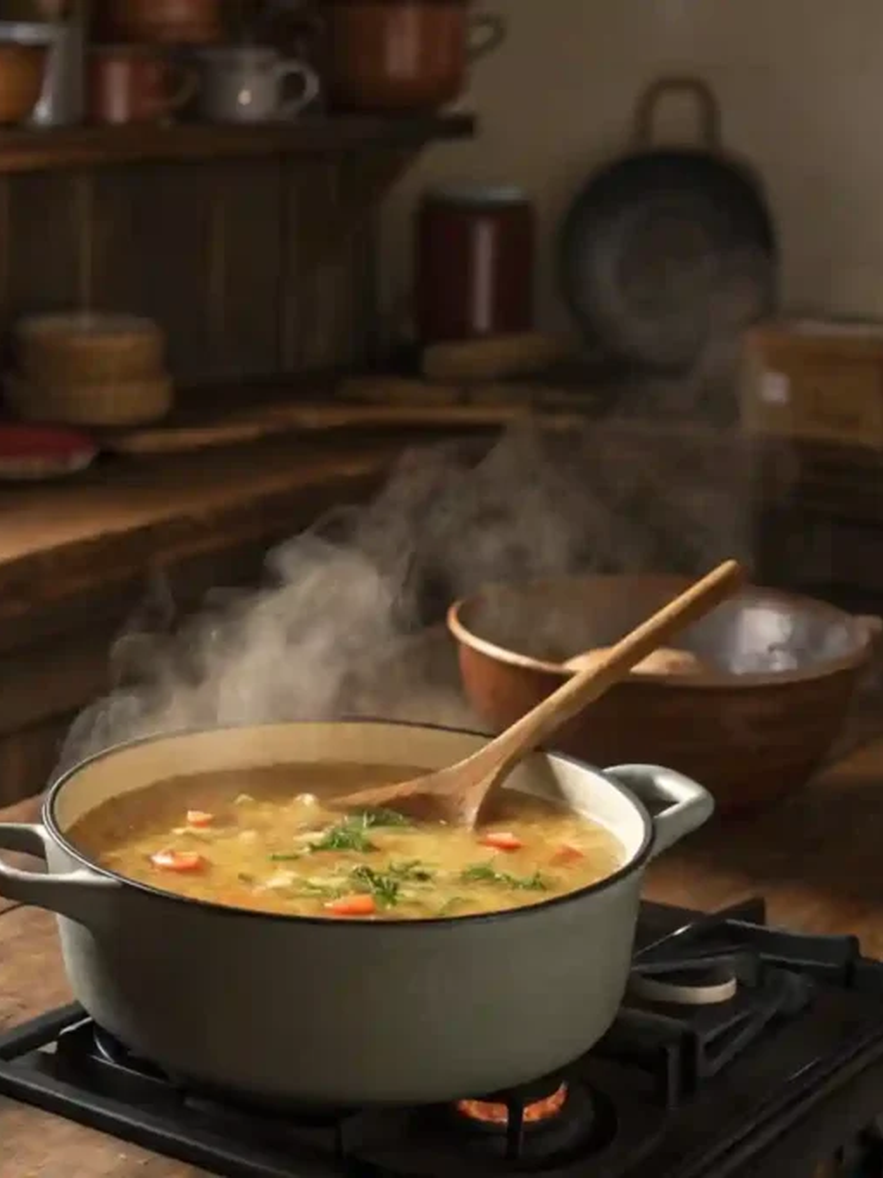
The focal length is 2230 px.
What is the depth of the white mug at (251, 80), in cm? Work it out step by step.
Opposite edges: (199, 84), (319, 84)
Actual size across the view ~ 17.1 cm
Apparent size = 319 - 199 = 120 px
Distance = focal length * actual size / apparent size = 2230 * 17.1 / 120 = 317.8 cm
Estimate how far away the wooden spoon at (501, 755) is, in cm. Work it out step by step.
Opposite edges: (339, 807), (740, 563)
Actual size across the view ~ 27.7 cm
Apparent size = sqrt((740 - 339)**2 + (807 - 563)**2) = 469 px
Distance = focal length * actual size / apparent size = 2230 * 27.7 / 469 = 131.7 cm
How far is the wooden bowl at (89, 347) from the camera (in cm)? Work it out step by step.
Opposite edges: (12, 347), (166, 347)
Actual size across the view ~ 21.1 cm
Apparent size = 166 - 12 = 154 px
Distance = focal length * actual size / apparent size = 2230 * 21.1 / 154 = 305.5 cm
